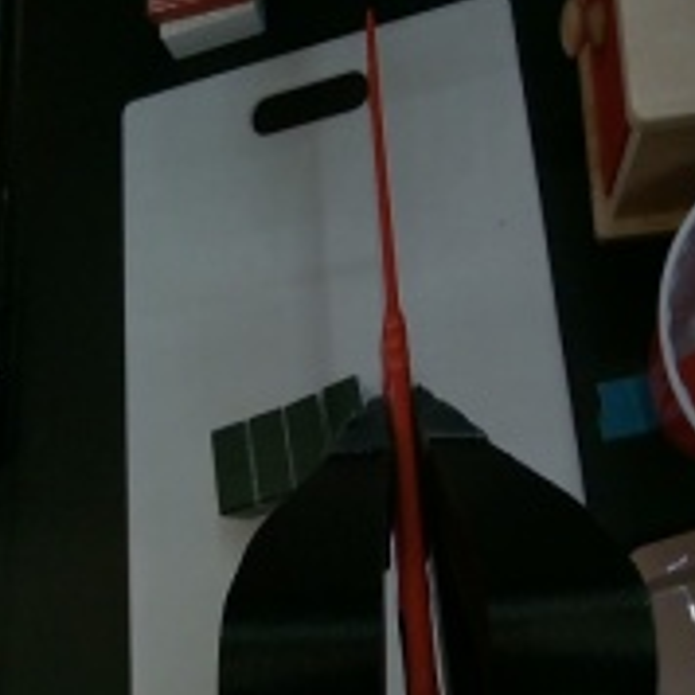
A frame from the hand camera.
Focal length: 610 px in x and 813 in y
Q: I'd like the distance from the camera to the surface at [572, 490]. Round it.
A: 33 centimetres
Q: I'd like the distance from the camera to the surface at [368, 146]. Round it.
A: 40 centimetres
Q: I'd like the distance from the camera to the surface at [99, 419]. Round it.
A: 41 centimetres
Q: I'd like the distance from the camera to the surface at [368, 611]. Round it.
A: 7 centimetres
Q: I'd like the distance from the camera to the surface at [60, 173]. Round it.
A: 46 centimetres
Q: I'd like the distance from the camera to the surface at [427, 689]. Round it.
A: 9 centimetres
